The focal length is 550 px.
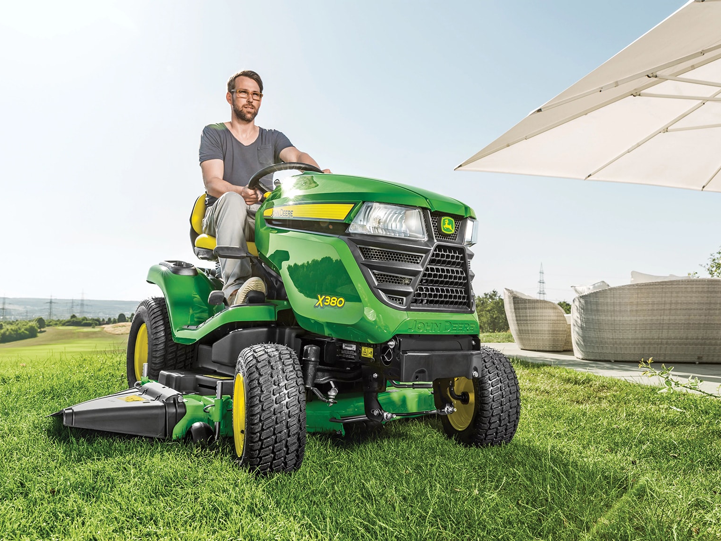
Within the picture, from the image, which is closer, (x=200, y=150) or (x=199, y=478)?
(x=199, y=478)

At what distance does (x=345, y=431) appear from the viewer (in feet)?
8.18

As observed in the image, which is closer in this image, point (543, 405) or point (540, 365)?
point (543, 405)

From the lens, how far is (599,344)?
5252 millimetres

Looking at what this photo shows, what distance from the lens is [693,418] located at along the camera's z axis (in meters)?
2.95

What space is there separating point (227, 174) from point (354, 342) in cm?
141

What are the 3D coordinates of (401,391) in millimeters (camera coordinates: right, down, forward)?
(179, 528, 2387)

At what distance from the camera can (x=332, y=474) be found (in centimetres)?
191

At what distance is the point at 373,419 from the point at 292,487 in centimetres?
40

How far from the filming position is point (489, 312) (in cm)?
1216

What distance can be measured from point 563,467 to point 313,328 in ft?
3.46

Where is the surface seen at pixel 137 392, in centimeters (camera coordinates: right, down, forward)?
(-101, 55, 251)

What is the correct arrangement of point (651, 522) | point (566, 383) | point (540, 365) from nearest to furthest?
point (651, 522)
point (566, 383)
point (540, 365)

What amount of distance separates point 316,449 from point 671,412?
2135mm

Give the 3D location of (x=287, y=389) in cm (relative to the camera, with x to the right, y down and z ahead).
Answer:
(-24, 40, 184)

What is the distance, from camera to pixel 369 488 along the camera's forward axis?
175cm

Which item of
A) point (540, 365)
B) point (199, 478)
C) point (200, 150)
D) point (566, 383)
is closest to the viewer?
point (199, 478)

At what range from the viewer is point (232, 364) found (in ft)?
7.70

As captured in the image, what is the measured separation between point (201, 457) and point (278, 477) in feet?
1.22

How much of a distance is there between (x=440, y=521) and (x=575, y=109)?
11.1ft

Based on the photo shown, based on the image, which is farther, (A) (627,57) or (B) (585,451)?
(A) (627,57)

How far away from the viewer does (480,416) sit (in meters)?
2.27

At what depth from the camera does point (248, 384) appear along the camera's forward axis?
1855 mm
